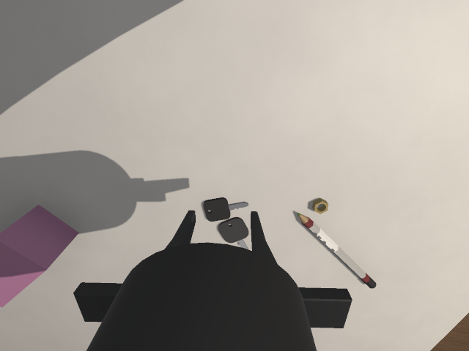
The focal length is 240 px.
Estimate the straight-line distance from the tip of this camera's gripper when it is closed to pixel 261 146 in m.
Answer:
0.08

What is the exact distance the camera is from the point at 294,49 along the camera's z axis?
0.577 feet

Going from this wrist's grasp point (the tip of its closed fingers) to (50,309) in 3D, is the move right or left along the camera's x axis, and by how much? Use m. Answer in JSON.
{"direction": "left", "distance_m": 0.219}

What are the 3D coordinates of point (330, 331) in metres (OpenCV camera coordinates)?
(0.132, 0.214, 0.325)

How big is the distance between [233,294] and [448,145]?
0.814 ft

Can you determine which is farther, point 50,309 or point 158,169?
point 50,309

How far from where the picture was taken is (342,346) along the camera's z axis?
1.115ft

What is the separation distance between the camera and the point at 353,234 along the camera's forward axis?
25.2cm

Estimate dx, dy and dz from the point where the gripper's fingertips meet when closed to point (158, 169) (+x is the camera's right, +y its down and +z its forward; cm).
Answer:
(-6.2, -3.2, 5.8)

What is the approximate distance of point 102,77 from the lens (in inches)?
7.15

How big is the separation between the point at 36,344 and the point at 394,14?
1.759 feet

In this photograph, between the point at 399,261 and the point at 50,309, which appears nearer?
the point at 399,261

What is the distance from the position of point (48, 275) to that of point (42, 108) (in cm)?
19.4

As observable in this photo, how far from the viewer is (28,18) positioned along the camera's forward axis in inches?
6.47

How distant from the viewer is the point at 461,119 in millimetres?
201

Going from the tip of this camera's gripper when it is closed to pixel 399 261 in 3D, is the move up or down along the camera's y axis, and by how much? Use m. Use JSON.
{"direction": "down", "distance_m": 0.072}

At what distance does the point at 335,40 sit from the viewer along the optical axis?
17.4cm

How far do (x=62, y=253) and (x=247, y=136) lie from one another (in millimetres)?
235

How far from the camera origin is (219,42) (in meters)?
0.17

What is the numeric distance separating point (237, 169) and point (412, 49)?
0.16 meters

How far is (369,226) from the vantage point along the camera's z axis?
249 millimetres

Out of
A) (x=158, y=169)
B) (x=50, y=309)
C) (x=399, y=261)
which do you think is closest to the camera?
(x=158, y=169)

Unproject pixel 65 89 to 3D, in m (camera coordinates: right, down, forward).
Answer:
(-0.131, -0.067, 0.184)

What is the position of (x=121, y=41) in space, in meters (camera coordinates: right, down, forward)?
(-0.082, -0.097, 0.171)

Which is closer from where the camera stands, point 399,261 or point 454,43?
point 454,43

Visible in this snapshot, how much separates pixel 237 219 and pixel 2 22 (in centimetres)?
23.4

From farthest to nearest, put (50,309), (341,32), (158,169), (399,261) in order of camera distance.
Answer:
(50,309), (399,261), (158,169), (341,32)
